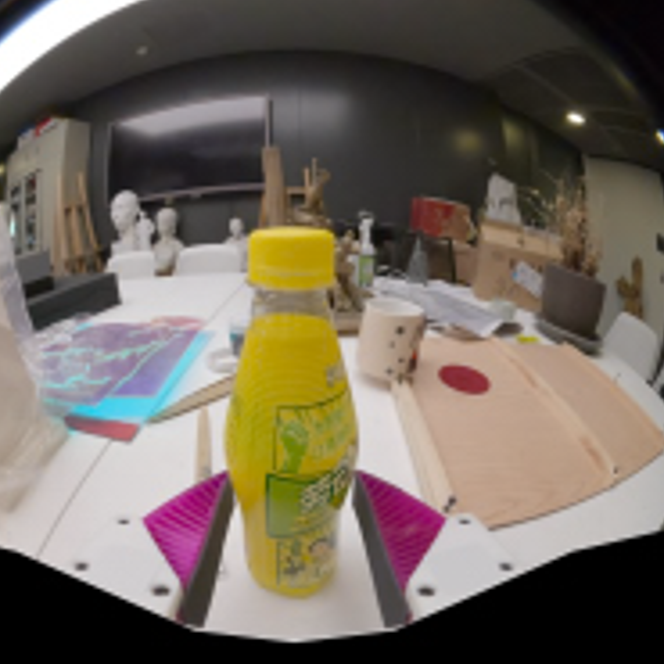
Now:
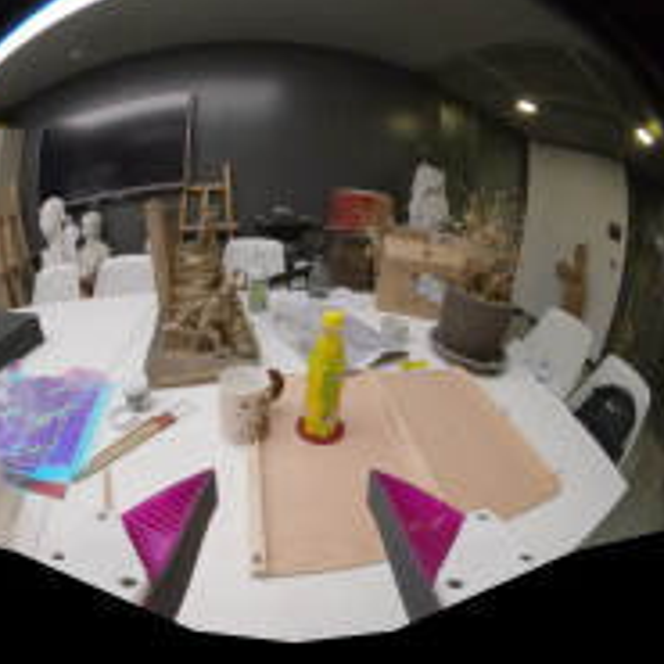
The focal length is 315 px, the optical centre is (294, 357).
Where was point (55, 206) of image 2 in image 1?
[128, 199]
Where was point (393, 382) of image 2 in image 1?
[517, 348]
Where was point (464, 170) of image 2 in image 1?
[530, 184]
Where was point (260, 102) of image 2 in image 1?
[332, 112]
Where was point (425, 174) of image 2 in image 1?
[497, 184]
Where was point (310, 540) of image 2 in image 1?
[493, 486]
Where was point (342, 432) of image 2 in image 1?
[487, 384]
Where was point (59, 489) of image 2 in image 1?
[126, 430]
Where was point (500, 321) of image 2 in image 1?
[597, 298]
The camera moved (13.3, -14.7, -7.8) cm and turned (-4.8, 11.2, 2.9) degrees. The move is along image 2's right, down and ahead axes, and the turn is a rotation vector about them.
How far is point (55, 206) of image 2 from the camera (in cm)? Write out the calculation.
Match in image 1: (128, 199)
Lens distortion: too large to triangulate
Estimated depth: about 171.0 cm
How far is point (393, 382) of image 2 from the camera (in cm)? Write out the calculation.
Match in image 1: (517, 348)
Lens distortion: too large to triangulate
Estimated depth: about 72.4 cm
